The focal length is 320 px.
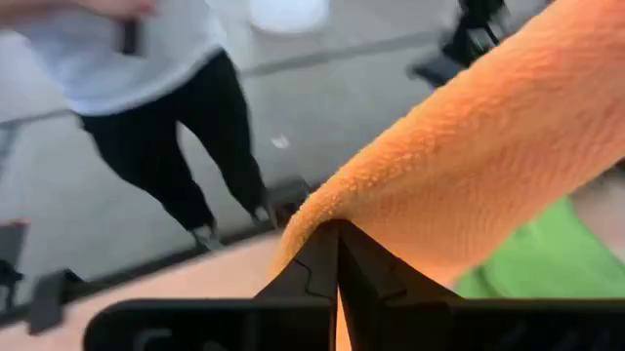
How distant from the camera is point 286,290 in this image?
0.06 m

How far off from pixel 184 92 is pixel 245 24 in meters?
2.39

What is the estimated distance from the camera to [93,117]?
0.65 metres

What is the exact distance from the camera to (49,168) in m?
1.66

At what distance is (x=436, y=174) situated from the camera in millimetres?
105

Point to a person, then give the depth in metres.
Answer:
(217,109), 0.783 metres

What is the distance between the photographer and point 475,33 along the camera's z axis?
0.57 metres

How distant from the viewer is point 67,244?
134.6 cm

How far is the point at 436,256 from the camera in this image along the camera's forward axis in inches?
5.22

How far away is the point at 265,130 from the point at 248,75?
637 mm

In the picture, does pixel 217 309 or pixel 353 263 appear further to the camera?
pixel 353 263

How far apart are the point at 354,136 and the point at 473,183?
5.407ft

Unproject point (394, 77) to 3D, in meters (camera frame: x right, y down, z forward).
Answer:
(0.576, -0.686, 2.152)

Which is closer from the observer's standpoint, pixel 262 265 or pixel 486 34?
pixel 262 265

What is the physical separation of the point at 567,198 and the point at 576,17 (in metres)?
0.36

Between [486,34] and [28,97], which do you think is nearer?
[486,34]

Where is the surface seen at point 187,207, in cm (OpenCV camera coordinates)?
(-36.8, 8.8, 95.7)

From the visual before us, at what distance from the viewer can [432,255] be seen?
132mm
